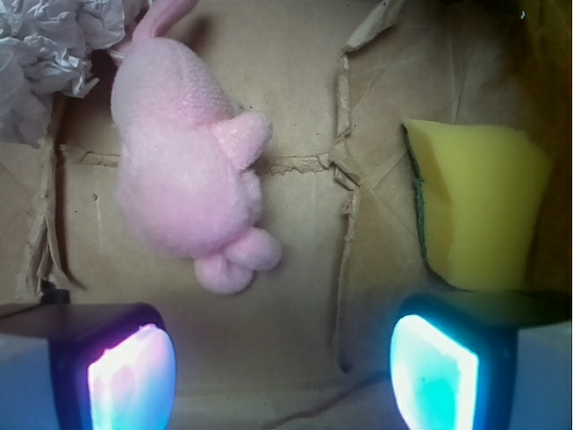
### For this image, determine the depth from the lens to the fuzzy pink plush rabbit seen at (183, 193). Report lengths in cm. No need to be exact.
approx. 7 cm

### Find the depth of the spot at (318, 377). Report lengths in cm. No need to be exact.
approx. 12 cm

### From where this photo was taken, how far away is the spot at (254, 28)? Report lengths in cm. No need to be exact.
approx. 11 cm

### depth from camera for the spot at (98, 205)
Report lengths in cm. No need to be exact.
approx. 11 cm

